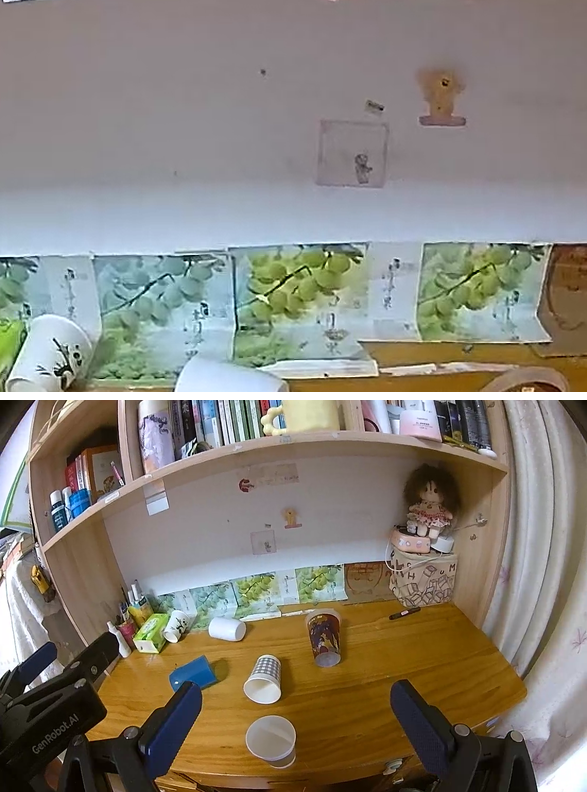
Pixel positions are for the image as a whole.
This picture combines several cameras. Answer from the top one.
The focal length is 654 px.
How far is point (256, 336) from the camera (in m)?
0.730
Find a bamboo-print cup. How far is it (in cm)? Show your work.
Position in the image: (48, 361)
Edges: (19, 354), (78, 379)
Size in the image = sqrt((78 - 19)^2 + (379 - 354)^2) = 64 px
Physical size: about 6.4 cm
Depth = focal length * physical size / size in the image = 654 * 6.4 / 64 = 65.4 cm
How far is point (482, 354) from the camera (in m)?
0.682
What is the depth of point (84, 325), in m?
0.753
